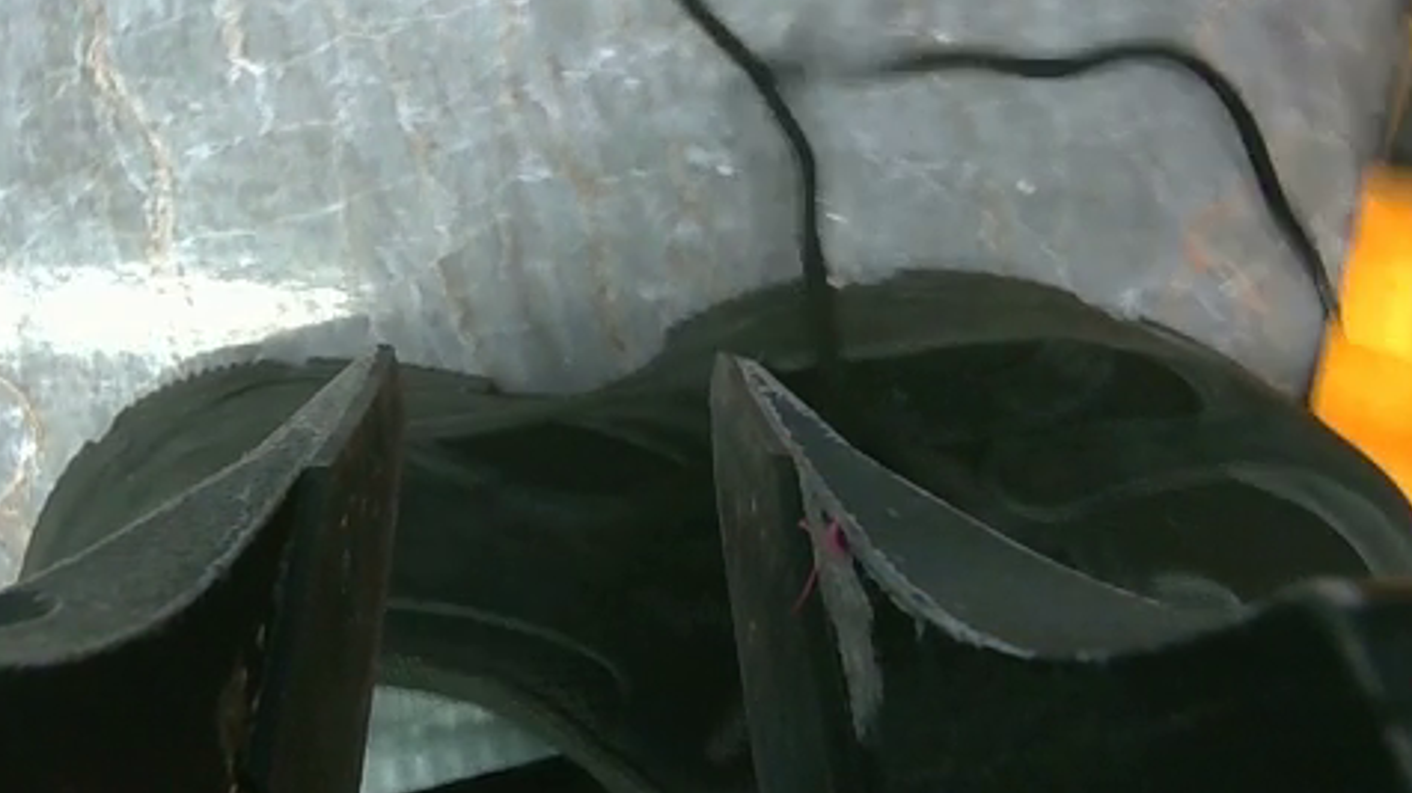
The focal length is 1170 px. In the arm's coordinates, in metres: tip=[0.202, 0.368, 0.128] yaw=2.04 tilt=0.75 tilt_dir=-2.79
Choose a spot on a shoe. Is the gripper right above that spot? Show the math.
Shoe: pixel (560, 595)
Where the gripper would land: (506, 265)
Offset right in the picture ~ 0.003 m
Offset up in the picture ~ -0.038 m
Picture right, in the arm's axes = (cos(yaw), sin(yaw)) = (cos(2.04), sin(2.04)) = (-0.452, 0.892)
Picture up, in the arm's axes = (-sin(yaw), cos(yaw)) = (-0.892, -0.452)
Move = offset right * picture right + offset up * picture up = 0.003 * (-0.452, 0.892) + (-0.038) * (-0.892, -0.452) = (0.033, 0.020) m
New position = tip + move = (0.202, 0.368) + (0.033, 0.020) = (0.235, 0.388) m
Distance to move = sqrt(0.033**2 + 0.020**2) = 0.039 m
Lined up (within 0.02 m)? 0.039 >= 0.02, so no
